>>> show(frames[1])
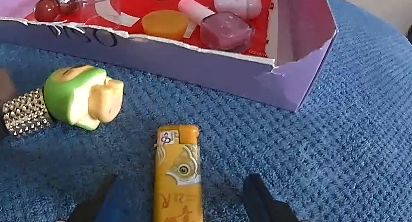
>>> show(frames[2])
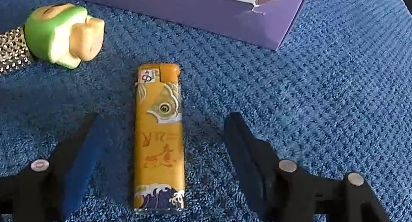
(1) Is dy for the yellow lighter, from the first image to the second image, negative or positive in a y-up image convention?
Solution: positive
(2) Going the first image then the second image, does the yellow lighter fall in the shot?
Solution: no
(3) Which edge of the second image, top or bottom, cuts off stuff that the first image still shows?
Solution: top
